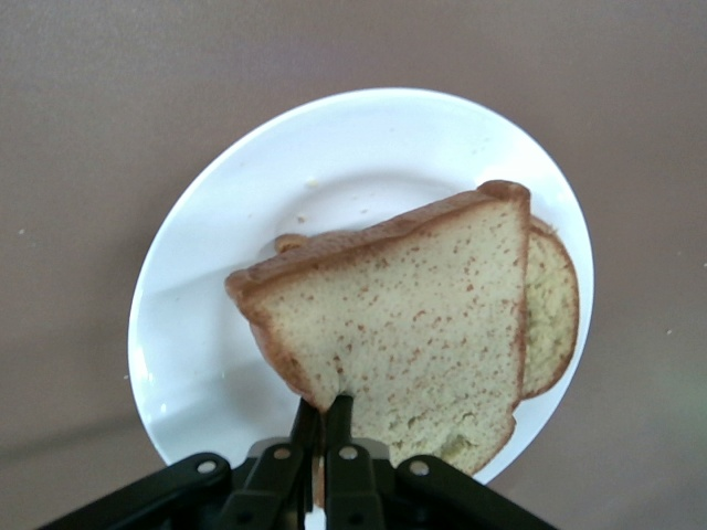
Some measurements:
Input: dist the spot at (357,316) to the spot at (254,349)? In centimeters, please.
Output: 8.0 cm
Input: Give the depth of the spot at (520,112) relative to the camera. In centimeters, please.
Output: 22.3 cm
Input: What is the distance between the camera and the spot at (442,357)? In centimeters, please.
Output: 17.4 cm
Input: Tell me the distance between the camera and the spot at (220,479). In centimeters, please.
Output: 10.7 cm
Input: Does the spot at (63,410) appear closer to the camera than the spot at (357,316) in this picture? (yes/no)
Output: No
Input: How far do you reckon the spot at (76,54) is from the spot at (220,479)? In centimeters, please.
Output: 16.6 cm
